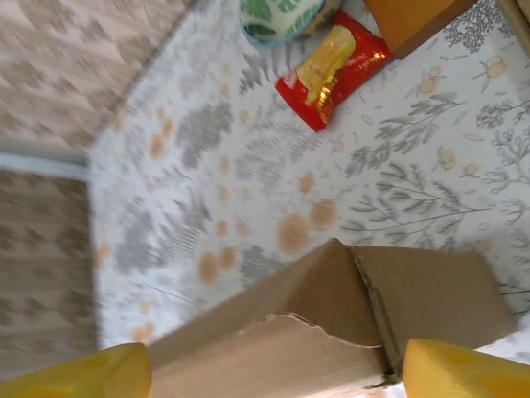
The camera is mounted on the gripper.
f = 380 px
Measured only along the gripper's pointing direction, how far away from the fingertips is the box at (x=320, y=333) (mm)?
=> 33 millimetres
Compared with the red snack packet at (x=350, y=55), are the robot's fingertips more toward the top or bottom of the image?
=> bottom
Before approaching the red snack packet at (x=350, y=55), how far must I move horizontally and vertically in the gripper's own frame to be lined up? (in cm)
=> right 6.7 centimetres, up 6.3 centimetres
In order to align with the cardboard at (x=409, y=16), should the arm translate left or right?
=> right
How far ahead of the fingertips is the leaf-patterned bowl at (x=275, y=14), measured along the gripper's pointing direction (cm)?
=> 37.3 centimetres
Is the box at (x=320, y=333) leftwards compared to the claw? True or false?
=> false
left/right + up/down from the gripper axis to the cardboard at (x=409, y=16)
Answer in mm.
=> right 107 millimetres, up 92 millimetres
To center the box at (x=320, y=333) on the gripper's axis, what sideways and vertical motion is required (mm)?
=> right 16 millimetres, down 21 millimetres
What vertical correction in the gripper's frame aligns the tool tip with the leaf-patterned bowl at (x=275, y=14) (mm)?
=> up 100 millimetres
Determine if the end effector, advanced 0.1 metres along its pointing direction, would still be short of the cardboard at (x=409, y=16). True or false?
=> true
